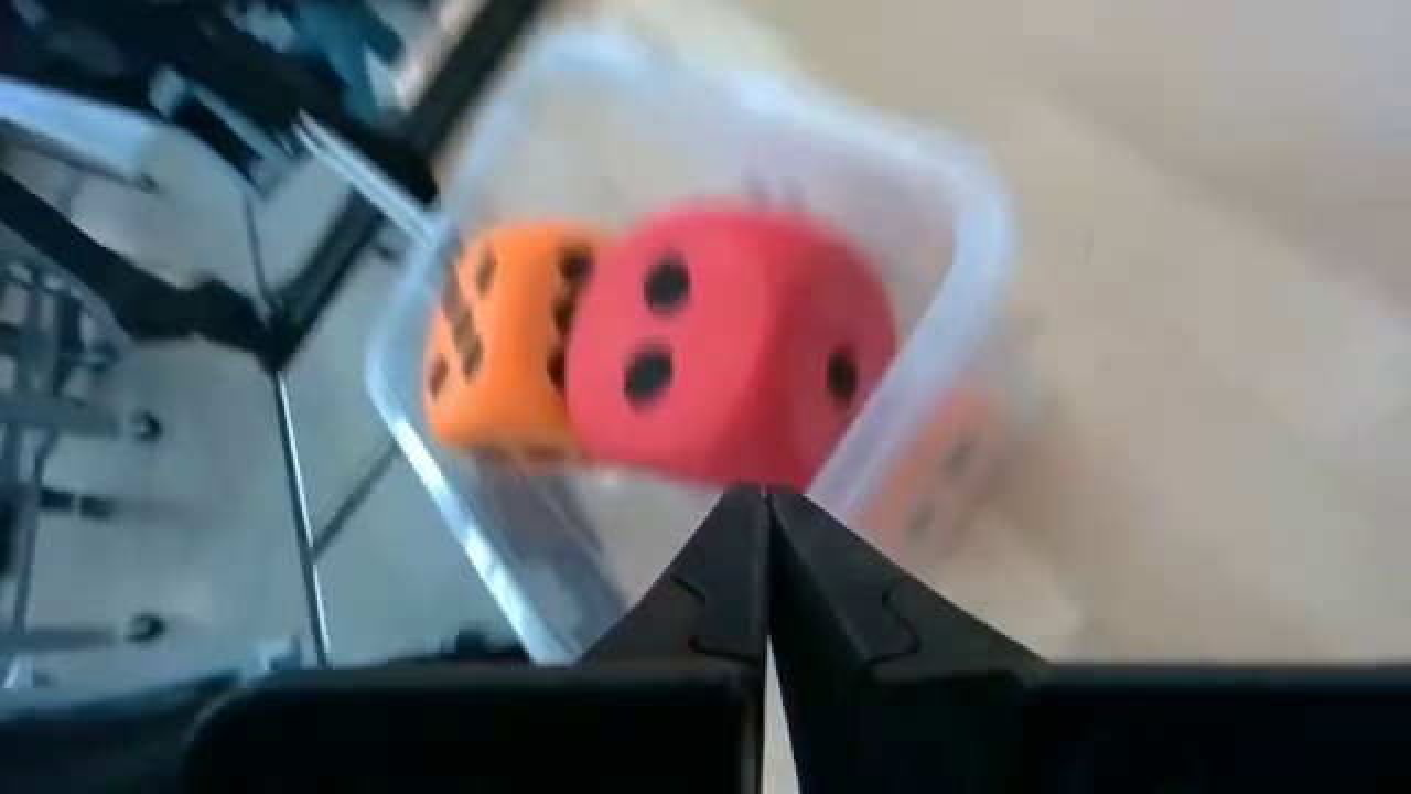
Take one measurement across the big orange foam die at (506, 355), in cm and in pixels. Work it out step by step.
Real size ≈ 8.4 cm
Endpoints: (494, 457), (523, 223)
Apparent size = sqrt((523 - 494)^2 + (457 - 223)^2) = 236 px
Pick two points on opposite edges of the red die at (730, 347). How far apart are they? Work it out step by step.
Real size ≈ 7.5 cm
Endpoints: (715, 482), (747, 208)
Apparent size = sqrt((747 - 715)^2 + (482 - 208)^2) = 276 px
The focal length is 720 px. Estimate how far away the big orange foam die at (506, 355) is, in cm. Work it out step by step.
Depth = focal length * real size / apparent size = 720 * 8.4 / 236 = 25.6 cm
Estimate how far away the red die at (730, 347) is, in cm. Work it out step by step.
Depth = focal length * real size / apparent size = 720 * 7.5 / 276 = 19.6 cm
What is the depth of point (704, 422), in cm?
18.9
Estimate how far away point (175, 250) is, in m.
4.175
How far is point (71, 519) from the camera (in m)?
3.388
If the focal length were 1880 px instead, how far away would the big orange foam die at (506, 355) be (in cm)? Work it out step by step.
Depth = focal length * real size / apparent size = 1880 * 8.4 / 236 = 66.9 cm
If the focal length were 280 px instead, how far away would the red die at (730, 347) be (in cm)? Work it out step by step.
Depth = focal length * real size / apparent size = 280 * 7.5 / 276 = 7.6 cm
